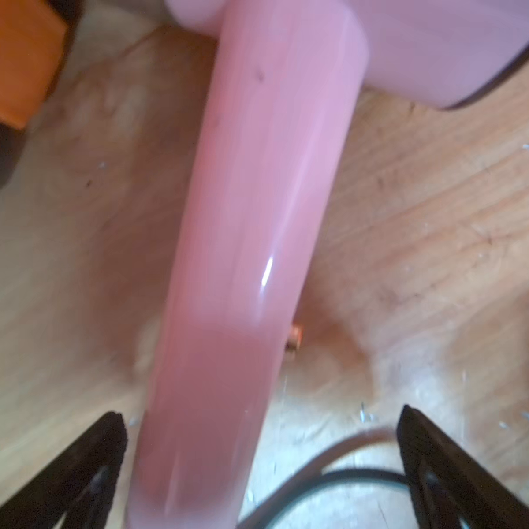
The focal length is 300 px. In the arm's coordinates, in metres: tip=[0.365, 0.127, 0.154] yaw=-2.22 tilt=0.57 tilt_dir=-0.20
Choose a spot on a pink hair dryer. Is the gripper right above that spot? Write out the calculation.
Pink hair dryer: at (300, 52)
Going straight down, the gripper lands at: (265, 426)
Error right in the image ≈ 0.015 m
Error up in the image ≈ 0.096 m
Image right, in the arm's axes = (cos(yaw), sin(yaw)) = (cos(-2.22), sin(-2.22)) = (-0.605, -0.797)
Image up, in the arm's axes = (-sin(yaw), cos(yaw)) = (0.797, -0.605)
Move = error right × image right + error up × image up = 0.015 × (-0.605, -0.797) + 0.096 × (0.797, -0.605) = (0.067, -0.070) m
Target = tip + move = (0.365, 0.127) + (0.067, -0.070) = (0.432, 0.057) m
Length of the move = √(0.067² + (-0.070)²) = 0.097 m
Lined up (within 0.02 m)? 0.097 ≥ 0.02, so no
